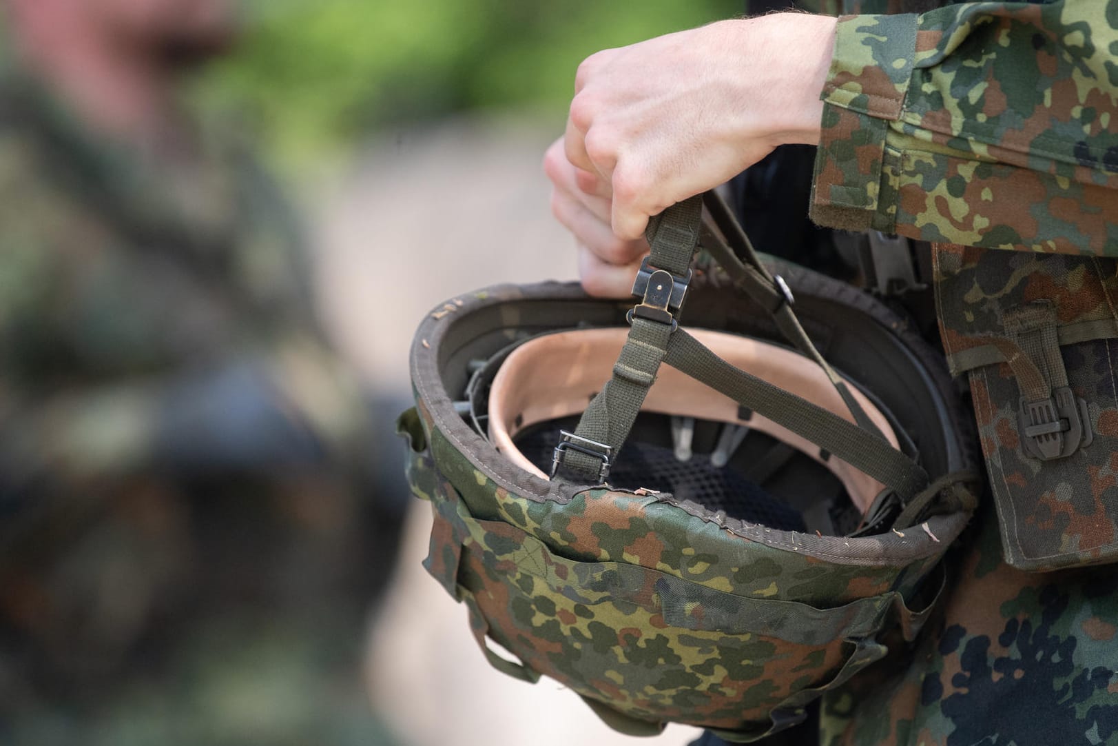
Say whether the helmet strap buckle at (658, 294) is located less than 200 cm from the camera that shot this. Yes
